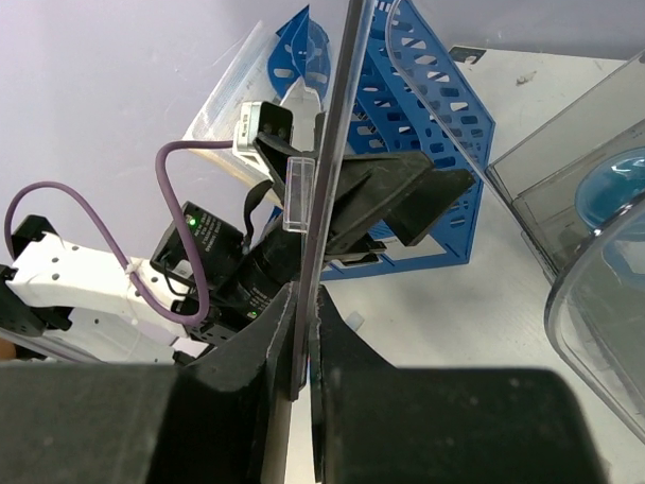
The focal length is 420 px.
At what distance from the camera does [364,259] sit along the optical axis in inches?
12.34

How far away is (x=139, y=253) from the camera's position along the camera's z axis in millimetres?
900

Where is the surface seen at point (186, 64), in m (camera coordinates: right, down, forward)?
(-0.254, -0.331, 0.772)

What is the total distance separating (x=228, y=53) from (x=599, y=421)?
78.8cm

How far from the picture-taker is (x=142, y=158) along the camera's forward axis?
82.3 cm

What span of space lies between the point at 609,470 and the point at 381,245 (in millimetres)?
248

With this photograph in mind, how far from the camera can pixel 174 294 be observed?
0.386 meters

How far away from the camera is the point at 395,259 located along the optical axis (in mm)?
577

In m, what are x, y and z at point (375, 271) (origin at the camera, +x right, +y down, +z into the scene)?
(0.079, 0.044, 0.628)

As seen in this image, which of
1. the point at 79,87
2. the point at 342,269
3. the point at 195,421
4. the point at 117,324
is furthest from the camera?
the point at 79,87

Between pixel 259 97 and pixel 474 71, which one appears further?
pixel 474 71

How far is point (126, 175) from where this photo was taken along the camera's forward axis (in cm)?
82.7

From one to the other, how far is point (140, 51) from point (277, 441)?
2.739ft

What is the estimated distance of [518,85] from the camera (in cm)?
64.5

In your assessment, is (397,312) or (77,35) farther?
(77,35)

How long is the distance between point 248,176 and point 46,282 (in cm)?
27.9

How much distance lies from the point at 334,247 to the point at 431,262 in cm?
32.9

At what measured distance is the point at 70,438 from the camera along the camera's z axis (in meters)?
0.030

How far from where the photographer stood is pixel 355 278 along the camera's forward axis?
669mm

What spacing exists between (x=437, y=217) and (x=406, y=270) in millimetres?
277

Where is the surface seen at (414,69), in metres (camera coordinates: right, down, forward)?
(0.115, -0.217, 0.521)

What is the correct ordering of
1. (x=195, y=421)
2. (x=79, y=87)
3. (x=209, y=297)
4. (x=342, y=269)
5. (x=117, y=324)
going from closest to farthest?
(x=195, y=421), (x=209, y=297), (x=117, y=324), (x=342, y=269), (x=79, y=87)

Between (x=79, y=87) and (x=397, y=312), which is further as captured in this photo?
(x=79, y=87)
